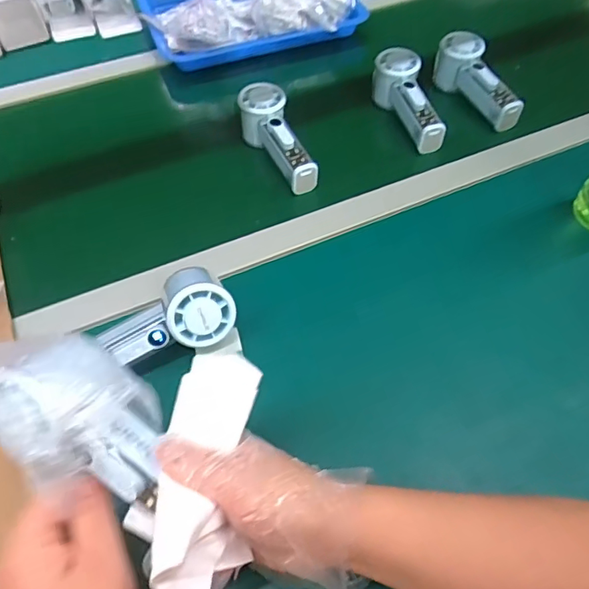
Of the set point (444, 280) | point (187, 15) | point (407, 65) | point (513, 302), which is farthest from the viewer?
point (444, 280)

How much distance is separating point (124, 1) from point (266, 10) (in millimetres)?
255

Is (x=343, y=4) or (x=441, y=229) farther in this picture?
(x=441, y=229)

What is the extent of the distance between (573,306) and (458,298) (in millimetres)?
273

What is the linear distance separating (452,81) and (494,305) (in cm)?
46.9

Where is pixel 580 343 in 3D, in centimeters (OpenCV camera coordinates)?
(48.1, 8.2, 85.2)

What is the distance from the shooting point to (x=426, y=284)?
1116mm

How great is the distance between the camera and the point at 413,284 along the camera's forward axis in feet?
3.751

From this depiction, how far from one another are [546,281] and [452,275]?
0.216 meters

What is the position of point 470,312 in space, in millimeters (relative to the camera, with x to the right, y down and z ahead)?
(366, 37, 1055)

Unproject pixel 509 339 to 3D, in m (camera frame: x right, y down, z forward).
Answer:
(0.420, 0.088, 0.988)

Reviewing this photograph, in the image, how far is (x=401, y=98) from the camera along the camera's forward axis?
0.643 meters

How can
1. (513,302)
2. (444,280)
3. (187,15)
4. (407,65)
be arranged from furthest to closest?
(444,280)
(513,302)
(187,15)
(407,65)

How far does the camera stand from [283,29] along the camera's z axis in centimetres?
77.6

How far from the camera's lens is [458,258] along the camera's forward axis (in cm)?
99.5

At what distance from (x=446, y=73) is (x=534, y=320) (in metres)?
0.472

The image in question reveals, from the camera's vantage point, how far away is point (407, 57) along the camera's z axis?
0.657m

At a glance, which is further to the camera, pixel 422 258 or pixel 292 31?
pixel 422 258

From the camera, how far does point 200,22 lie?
0.754 metres

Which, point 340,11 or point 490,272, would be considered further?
point 490,272

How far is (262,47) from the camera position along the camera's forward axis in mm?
790

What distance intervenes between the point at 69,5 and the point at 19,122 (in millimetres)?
229

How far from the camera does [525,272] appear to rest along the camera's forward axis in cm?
87.3
